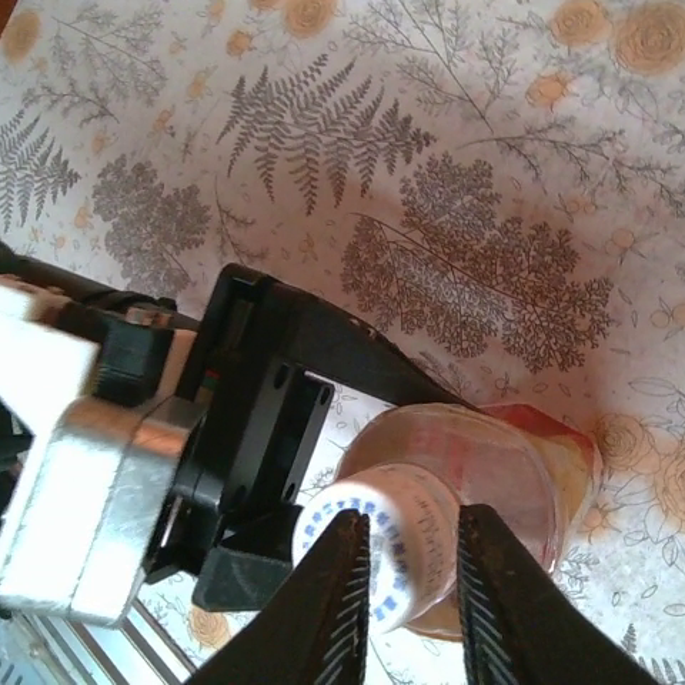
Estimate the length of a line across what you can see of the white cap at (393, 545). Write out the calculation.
Physical span ≈ 3.1 cm
Endpoints: (329, 487), (445, 592)
Span in the image = √((445 − 329)² + (592 − 487)²) = 156 px
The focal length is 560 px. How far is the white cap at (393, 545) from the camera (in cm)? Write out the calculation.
Depth = focal length × physical span / span in the image = 560 × 3.1 / 156 = 11.1 cm
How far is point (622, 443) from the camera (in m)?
0.263
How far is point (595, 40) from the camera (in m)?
0.289
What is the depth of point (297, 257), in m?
0.342
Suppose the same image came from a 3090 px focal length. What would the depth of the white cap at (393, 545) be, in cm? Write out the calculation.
Depth = focal length × physical span / span in the image = 3090 × 3.1 / 156 = 61.4 cm
